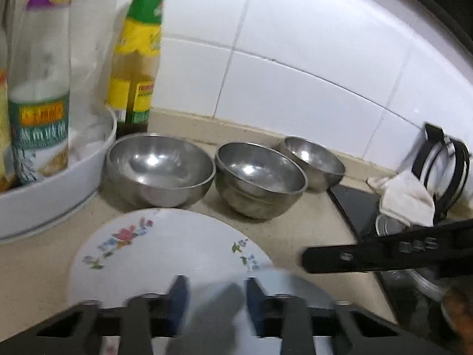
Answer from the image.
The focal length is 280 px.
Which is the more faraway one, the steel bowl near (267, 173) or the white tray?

the steel bowl

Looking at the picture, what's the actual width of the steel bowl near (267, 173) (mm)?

94 millimetres

